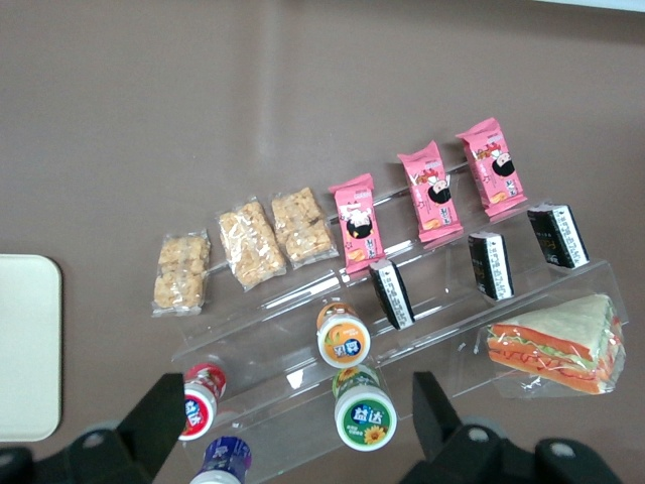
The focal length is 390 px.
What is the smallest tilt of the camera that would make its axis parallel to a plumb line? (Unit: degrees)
3 deg

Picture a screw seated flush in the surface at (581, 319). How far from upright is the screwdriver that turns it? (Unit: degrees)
85 deg

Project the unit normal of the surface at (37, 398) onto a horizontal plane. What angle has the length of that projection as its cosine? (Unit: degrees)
89 deg

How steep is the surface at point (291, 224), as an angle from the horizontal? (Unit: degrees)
19 deg

